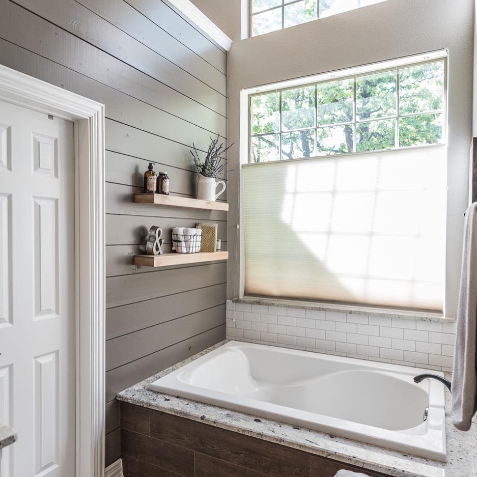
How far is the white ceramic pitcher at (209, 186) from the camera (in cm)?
291.0
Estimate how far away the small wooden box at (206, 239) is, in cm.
302.3
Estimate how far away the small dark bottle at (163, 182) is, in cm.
245.7
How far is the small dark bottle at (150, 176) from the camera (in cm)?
240.0
